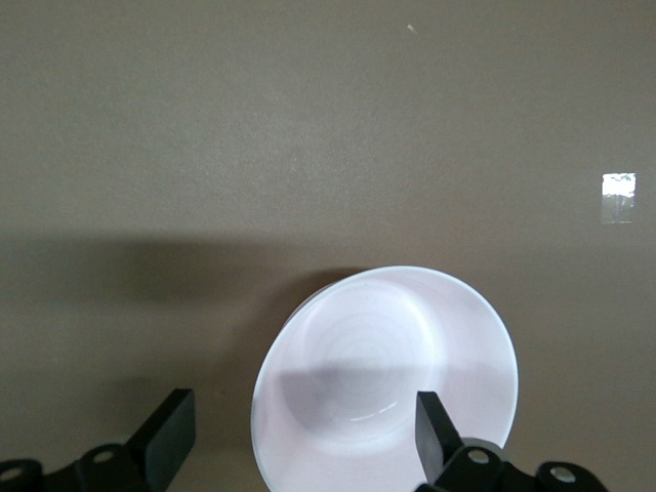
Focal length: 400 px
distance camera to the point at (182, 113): 18 cm
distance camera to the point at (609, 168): 23 cm
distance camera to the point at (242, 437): 20 cm
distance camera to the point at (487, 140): 21 cm
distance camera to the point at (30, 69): 16 cm
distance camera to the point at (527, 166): 22 cm
